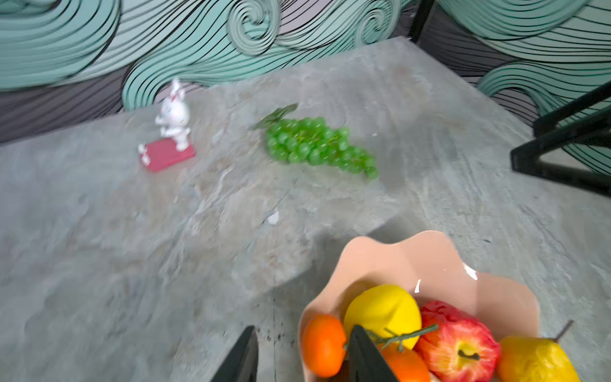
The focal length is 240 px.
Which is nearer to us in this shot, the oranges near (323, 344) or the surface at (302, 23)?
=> The oranges near (323, 344)
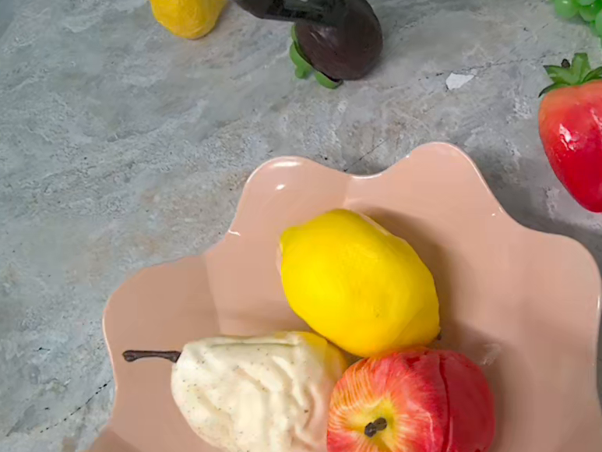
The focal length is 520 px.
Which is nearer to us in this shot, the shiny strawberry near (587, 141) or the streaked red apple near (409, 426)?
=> The streaked red apple
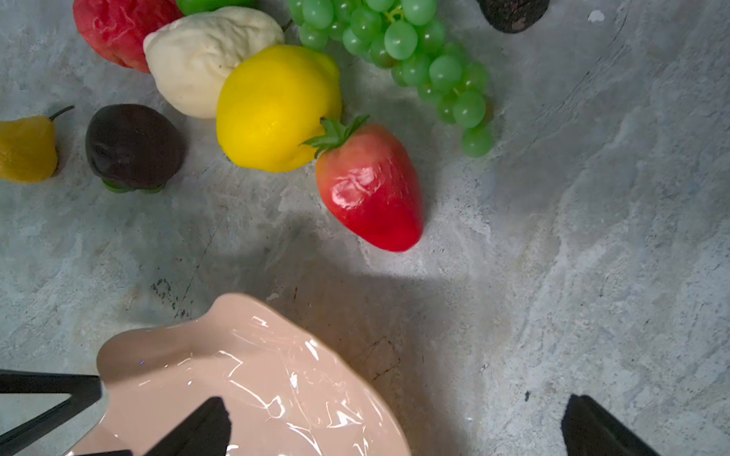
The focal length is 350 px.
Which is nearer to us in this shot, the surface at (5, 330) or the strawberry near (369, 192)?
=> The strawberry near (369, 192)
